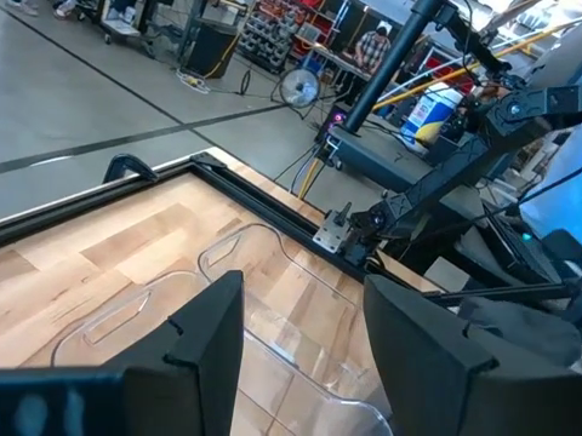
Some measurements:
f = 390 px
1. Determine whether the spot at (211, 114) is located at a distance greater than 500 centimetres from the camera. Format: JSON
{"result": false}
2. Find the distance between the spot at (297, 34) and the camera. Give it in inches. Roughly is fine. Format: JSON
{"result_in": 187}
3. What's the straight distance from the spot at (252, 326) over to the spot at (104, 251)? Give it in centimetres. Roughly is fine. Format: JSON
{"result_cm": 22}
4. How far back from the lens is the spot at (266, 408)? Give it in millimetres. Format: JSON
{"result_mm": 425}
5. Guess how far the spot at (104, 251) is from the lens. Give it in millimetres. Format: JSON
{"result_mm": 501}
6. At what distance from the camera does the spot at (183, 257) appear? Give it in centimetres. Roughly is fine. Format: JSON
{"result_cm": 57}
